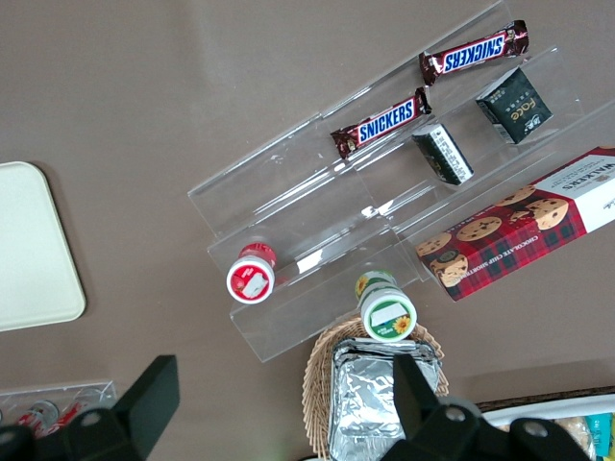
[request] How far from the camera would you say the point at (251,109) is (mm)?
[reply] roughly 540 millimetres
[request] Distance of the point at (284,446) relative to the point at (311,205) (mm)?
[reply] roughly 436 millimetres
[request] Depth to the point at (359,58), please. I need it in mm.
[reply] roughly 526 millimetres
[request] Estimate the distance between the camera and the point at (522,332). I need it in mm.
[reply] roughly 625 millimetres
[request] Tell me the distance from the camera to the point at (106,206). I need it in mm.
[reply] roughly 567 millimetres
